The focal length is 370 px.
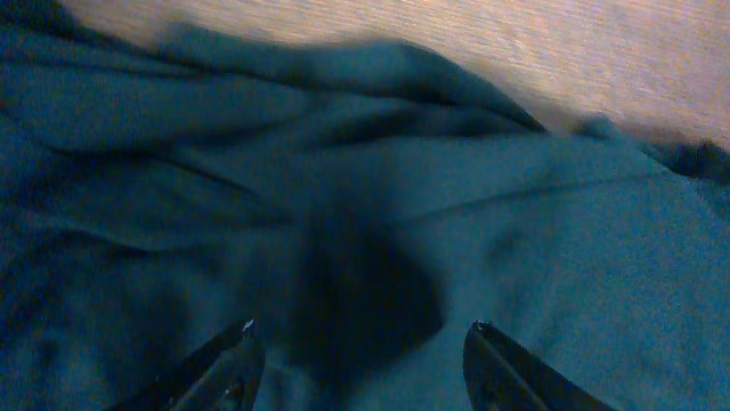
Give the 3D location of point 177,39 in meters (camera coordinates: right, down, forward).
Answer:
(-0.075, -0.067, 0.150)

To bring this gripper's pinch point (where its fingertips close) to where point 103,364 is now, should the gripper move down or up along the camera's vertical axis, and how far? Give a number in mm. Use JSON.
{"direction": "down", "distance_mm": 23}

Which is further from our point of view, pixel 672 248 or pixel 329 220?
pixel 672 248

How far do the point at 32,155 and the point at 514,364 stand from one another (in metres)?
0.17

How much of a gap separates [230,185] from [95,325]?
70 mm

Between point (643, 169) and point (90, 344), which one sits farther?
point (643, 169)

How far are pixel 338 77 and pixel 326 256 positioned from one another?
7.6 cm

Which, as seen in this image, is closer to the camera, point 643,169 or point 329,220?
point 329,220

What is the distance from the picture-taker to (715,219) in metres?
0.17

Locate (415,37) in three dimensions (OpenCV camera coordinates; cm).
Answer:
(2.5, -7.6, 16.7)

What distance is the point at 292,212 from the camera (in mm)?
149

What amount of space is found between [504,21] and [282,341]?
175mm

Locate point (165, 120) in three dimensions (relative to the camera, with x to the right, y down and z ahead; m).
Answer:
(-0.076, -0.032, 0.143)

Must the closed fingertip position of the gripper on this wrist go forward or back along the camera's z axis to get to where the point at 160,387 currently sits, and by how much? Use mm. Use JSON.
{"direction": "back", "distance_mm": 35}

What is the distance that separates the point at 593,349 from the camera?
16.3cm

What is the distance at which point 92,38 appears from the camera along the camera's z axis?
14.5 centimetres

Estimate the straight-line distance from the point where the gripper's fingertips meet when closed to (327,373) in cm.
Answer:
5.8

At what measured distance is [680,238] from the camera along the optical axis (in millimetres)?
173

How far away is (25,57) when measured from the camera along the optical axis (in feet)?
0.45

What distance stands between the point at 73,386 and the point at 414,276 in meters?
0.13

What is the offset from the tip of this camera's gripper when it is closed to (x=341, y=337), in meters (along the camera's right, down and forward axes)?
(-0.008, 0.017, 0.050)

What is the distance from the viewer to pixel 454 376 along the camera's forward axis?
0.485 ft

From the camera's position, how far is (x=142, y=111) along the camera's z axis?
5.54 inches

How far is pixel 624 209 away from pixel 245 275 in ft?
0.56

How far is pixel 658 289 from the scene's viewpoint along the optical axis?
0.561 ft
